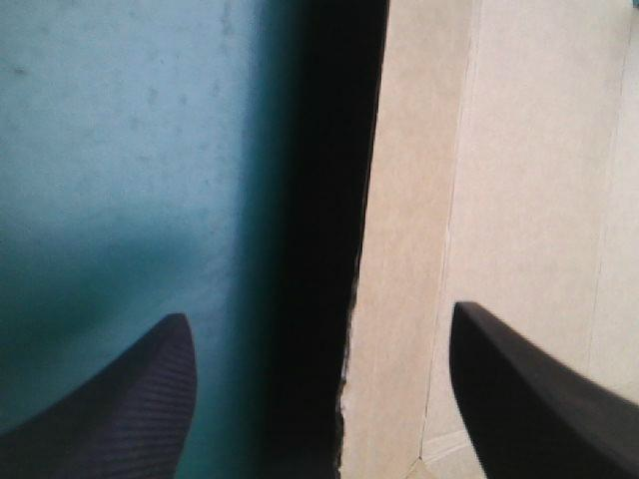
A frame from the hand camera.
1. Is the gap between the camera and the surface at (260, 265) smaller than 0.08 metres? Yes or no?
no
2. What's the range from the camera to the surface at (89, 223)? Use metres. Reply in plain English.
The surface at (89, 223) has a depth from the camera of 0.144 metres.
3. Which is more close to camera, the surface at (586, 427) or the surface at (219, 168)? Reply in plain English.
Weighing the surface at (586, 427) against the surface at (219, 168) for camera distance, the nearer is the surface at (586, 427).
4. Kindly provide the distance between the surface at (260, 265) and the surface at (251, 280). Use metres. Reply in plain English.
Measured point to point, the surface at (260, 265) and the surface at (251, 280) are 0.006 metres apart.
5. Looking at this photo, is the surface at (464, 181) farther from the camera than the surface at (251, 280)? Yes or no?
yes
